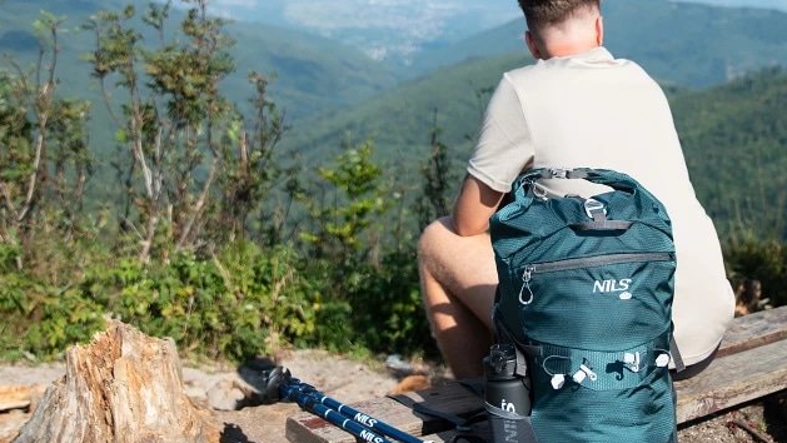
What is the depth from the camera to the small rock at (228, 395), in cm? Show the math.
Edges: (206, 395), (245, 395)
Real size across the line of sight ≈ 19.9 cm
Apparent size = 245 − 206 = 39 px
Focal length ≈ 990 px
Distance from the camera = focal length × real size / apparent size = 990 × 19.9 / 39 = 505.2 cm
